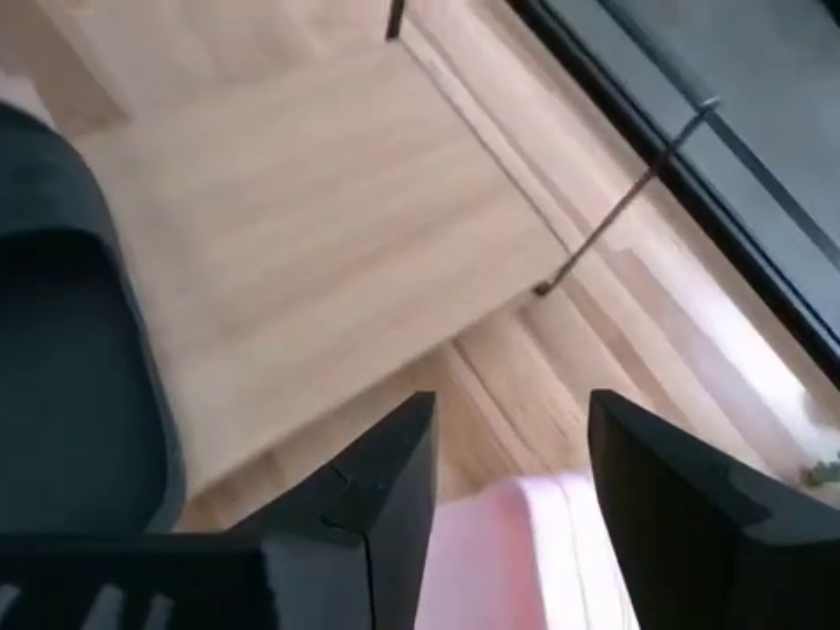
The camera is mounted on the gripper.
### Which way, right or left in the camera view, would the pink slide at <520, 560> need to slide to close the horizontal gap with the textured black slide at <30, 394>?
left

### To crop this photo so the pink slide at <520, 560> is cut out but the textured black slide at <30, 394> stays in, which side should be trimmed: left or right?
right

